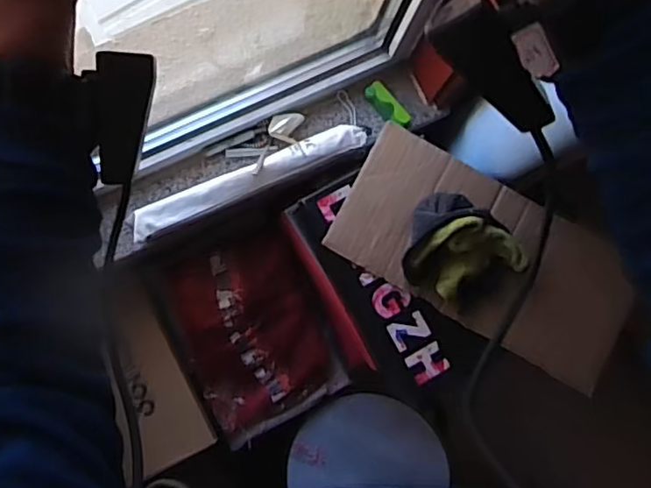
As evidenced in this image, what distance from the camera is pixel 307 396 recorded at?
1021 mm

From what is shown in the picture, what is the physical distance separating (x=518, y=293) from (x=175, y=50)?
607 millimetres

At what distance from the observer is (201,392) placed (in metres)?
0.968

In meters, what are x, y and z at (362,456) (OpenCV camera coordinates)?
(0.061, 0.371, 1.059)

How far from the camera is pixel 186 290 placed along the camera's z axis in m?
0.927

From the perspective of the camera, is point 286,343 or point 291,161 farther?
point 286,343

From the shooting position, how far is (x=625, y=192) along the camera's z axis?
27.4cm

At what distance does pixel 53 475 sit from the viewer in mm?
239

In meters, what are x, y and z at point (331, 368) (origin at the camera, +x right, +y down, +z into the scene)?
(0.008, 0.214, 1.039)

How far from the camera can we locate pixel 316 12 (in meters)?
0.937

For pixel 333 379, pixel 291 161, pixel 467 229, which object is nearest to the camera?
pixel 467 229

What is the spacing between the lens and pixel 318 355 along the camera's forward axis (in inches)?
39.94

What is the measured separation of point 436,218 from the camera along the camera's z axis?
742 mm

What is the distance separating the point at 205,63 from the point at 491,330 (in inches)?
21.69

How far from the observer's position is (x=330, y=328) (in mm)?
1044

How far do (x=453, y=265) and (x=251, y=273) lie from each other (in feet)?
1.101

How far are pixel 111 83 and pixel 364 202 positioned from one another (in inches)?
19.49

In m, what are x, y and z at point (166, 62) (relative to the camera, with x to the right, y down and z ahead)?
(-0.247, -0.282, 0.892)

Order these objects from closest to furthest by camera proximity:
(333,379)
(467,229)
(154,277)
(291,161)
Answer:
(467,229) → (291,161) → (154,277) → (333,379)

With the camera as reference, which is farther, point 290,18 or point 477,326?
point 290,18

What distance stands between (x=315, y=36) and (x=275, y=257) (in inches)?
13.93

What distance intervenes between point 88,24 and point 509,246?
2.987 ft

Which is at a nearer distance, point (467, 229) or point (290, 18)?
point (467, 229)
